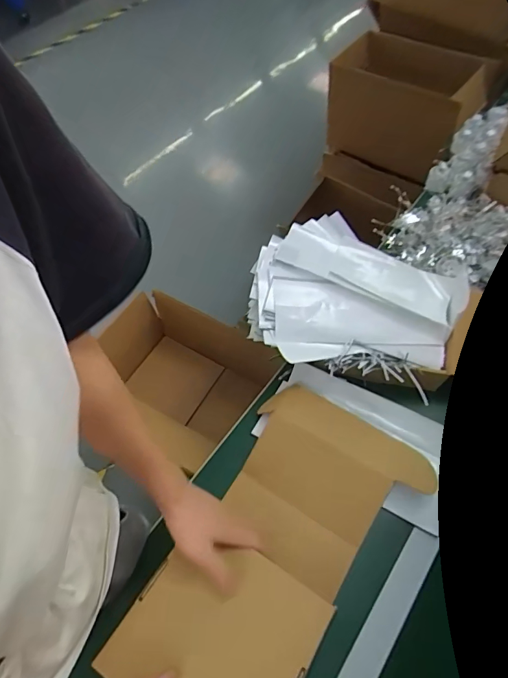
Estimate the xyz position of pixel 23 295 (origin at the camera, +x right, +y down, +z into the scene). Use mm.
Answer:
(-124, -23, 229)

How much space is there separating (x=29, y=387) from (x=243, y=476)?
1.472 feet

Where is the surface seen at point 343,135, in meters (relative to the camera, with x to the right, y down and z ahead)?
(0.320, -0.731, 1.534)

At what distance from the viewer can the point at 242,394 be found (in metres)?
1.049

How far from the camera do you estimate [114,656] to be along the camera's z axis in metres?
0.464

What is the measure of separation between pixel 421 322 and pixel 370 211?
0.587 meters

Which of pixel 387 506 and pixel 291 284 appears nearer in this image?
pixel 387 506

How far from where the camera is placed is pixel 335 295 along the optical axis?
2.249 ft

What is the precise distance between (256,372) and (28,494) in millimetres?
779

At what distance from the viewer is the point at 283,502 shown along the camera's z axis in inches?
24.88

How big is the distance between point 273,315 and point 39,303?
448 millimetres

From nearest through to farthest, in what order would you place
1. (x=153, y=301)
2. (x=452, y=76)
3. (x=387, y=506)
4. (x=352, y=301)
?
(x=387, y=506) < (x=352, y=301) < (x=153, y=301) < (x=452, y=76)

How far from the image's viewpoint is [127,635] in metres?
0.476

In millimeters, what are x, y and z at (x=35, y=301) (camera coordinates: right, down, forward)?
(-121, -21, 236)

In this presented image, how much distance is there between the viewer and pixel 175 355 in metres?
1.134

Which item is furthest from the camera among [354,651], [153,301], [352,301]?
[153,301]

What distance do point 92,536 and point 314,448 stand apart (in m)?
0.328

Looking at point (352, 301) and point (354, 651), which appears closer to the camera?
point (354, 651)

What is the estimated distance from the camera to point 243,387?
105.0cm

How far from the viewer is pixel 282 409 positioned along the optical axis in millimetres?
669

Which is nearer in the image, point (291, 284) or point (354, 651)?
point (354, 651)

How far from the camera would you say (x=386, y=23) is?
1.170m

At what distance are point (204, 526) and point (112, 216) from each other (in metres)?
0.350
